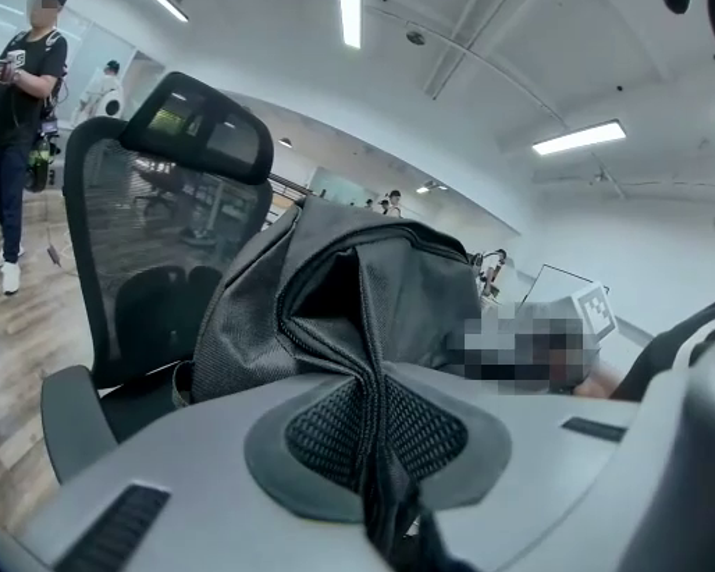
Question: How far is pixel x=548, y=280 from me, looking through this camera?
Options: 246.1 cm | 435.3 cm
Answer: 246.1 cm

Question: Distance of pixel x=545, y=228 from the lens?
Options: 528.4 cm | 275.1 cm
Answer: 275.1 cm

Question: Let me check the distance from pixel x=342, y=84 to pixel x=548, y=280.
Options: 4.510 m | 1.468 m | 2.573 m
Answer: 4.510 m

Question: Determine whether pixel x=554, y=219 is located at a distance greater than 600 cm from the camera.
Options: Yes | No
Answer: No

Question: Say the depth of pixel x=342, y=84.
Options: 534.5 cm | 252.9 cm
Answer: 252.9 cm

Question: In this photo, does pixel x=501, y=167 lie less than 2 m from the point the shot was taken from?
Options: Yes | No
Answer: No

